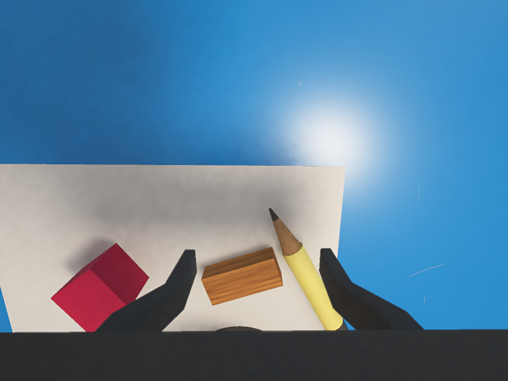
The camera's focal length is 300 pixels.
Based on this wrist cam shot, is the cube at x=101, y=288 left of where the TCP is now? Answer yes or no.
yes
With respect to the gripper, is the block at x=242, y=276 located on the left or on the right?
Left, no doubt.
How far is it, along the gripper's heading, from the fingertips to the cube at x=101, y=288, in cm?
About 2.0cm along the axis.
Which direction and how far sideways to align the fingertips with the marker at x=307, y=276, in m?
Probably 0.034m right.
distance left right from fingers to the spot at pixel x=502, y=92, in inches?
Maybe 5.9in right.
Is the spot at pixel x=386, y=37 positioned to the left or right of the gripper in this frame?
Looks like right.
